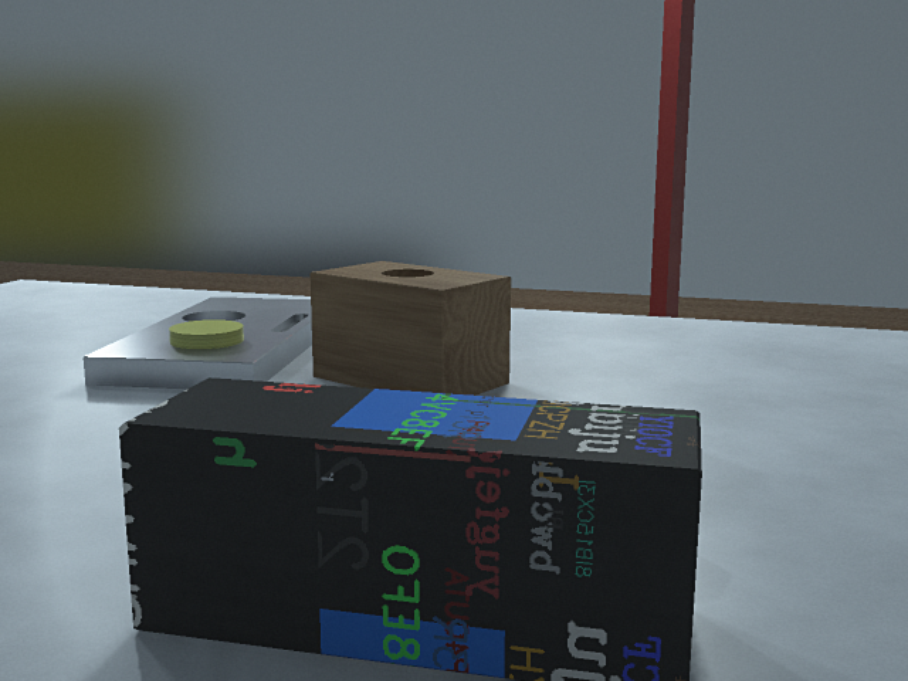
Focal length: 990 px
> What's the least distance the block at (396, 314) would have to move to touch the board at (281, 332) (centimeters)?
2 centimetres
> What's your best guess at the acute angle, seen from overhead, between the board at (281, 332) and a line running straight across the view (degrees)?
82 deg
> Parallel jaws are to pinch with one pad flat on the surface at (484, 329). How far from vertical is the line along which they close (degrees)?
90 deg
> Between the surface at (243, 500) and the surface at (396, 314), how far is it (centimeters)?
20 centimetres
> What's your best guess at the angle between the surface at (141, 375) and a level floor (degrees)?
90 deg
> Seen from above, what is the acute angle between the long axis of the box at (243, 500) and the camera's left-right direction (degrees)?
13 deg
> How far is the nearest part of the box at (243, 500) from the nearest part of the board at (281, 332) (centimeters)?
16 centimetres
